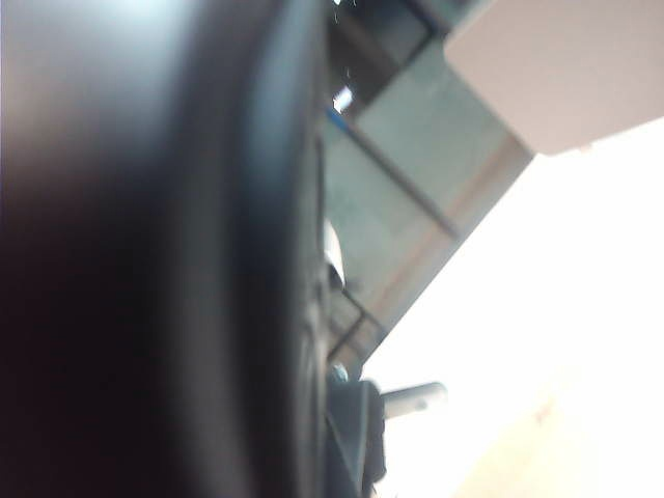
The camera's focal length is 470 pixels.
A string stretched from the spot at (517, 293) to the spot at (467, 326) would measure 9.4 cm.
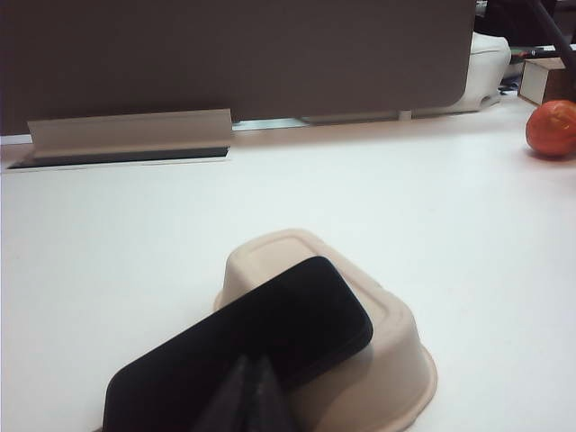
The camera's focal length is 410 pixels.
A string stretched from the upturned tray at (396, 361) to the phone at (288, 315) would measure 6.9 cm.
